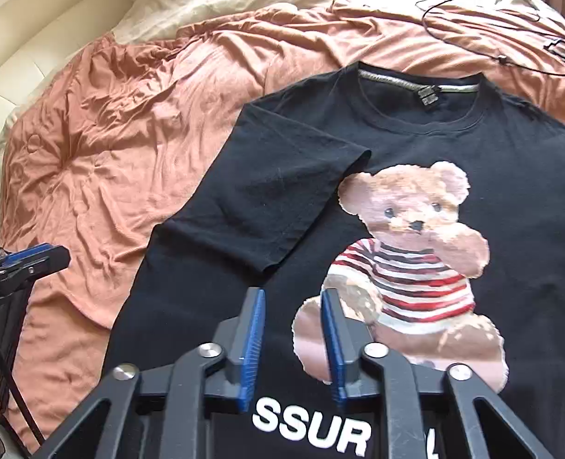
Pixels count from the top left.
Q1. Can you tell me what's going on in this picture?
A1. A dark T-shirt with a teddy bear print lies on a wrinkled salmon-pink sheet with one sleeve folded inward, while black and blue gripper fingers reach in from the bottom edge.

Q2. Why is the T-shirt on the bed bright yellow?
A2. The T-shirt isn't yellow; it's a dark black or navy colour.

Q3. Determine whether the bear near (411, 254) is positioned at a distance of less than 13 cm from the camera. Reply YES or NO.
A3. NO.

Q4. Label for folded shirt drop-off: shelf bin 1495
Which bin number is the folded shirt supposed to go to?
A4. The folded shirt should go to bin 1495.

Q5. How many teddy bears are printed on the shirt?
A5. There is one teddy bear printed on the shirt.

